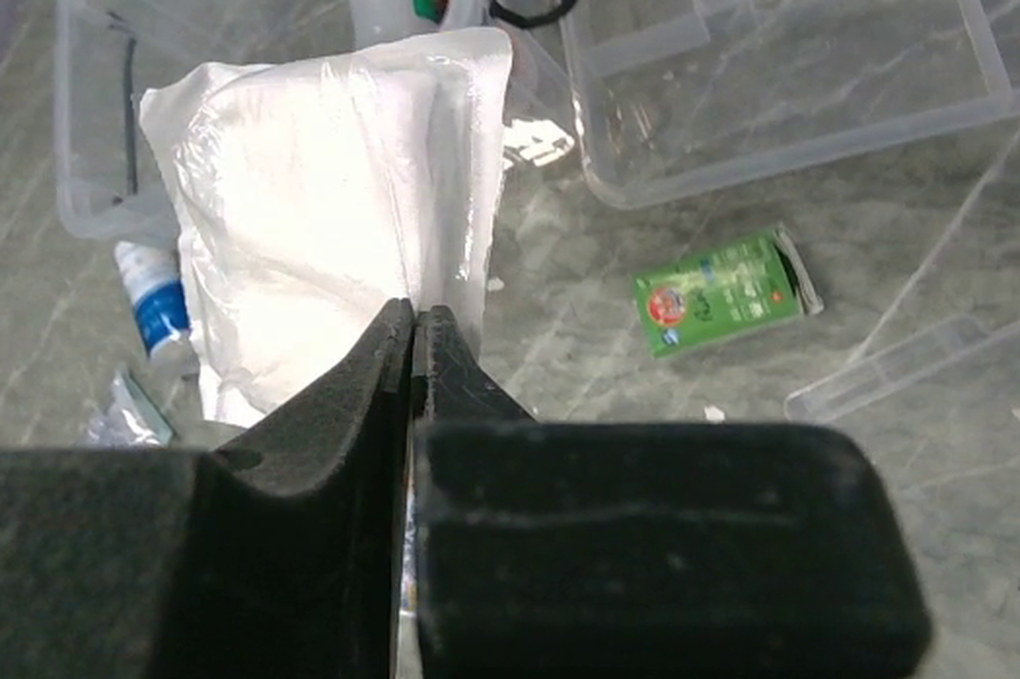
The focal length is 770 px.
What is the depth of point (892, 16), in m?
0.29
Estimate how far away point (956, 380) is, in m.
0.26
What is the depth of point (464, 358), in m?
0.11
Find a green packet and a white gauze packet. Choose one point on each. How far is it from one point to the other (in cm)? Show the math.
Green packet: pixel (721, 292), depth ≈ 28.5 cm
White gauze packet: pixel (331, 183), depth ≈ 16.2 cm
Offset in the image plane ≈ 13.0 cm
Depth offset = 28.5 − 16.2 = 12.3 cm
Straight-line distance = √(offset in the image plane² + depth offset²) = √(13.0² + 12.3²) = 17.9 cm
